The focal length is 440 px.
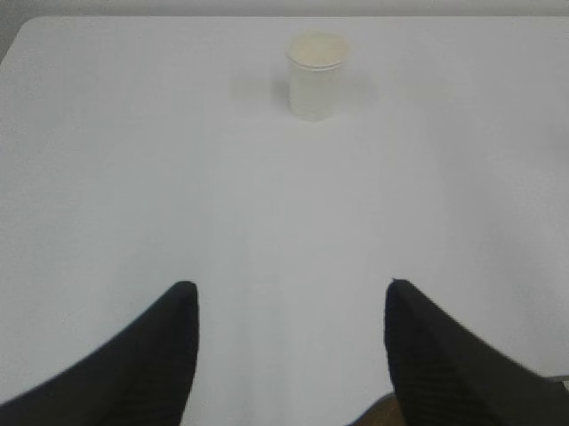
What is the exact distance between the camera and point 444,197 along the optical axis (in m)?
0.466

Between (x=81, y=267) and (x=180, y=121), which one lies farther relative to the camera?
(x=180, y=121)

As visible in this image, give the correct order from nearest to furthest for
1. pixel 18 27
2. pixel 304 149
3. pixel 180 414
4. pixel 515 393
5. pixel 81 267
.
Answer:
pixel 515 393, pixel 180 414, pixel 81 267, pixel 304 149, pixel 18 27

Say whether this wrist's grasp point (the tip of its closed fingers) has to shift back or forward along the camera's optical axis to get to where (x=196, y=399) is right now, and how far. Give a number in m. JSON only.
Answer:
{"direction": "forward", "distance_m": 0.214}

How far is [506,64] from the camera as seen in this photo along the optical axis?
2.036ft

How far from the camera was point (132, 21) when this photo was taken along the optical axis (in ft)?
2.169

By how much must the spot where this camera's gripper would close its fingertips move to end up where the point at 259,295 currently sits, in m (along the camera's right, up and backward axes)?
(-0.025, -0.055, -0.269)

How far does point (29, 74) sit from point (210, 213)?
0.338 metres

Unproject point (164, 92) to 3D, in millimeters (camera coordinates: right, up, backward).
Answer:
(-153, 136, -562)

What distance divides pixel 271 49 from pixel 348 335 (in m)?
0.429

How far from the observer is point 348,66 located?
2.005ft

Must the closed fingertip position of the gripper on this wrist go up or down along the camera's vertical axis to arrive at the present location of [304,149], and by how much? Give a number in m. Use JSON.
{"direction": "up", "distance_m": 0.089}

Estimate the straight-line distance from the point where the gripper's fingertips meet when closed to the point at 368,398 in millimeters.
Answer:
256

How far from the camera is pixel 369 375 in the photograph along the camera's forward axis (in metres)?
0.348

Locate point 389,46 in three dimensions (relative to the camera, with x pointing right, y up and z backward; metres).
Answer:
(0.154, 0.222, -0.642)

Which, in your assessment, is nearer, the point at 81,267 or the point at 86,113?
the point at 81,267

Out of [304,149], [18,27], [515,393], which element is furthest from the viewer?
[18,27]

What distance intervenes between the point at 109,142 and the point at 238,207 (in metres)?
0.178

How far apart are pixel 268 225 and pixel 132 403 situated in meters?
0.363

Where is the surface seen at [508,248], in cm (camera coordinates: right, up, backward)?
(21.7, -4.9, -42.7)

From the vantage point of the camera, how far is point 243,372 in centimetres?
34.8

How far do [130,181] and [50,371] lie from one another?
7.81 inches

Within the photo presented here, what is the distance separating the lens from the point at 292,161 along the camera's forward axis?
0.495m

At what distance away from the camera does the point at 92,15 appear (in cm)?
68.3

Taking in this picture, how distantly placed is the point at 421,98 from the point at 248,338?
38.3 cm

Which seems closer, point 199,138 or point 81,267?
point 81,267

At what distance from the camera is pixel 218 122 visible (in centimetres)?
53.2
